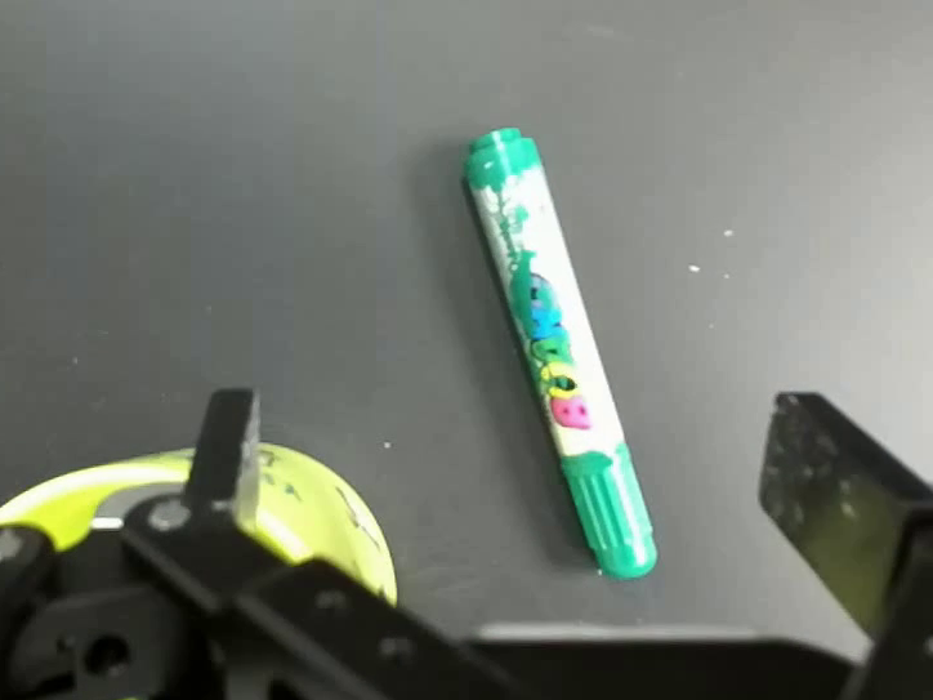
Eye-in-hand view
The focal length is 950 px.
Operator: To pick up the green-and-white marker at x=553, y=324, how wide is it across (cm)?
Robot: 1.9
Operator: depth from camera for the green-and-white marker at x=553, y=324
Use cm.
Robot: 24.4
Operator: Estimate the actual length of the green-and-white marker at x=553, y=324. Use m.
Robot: 0.121
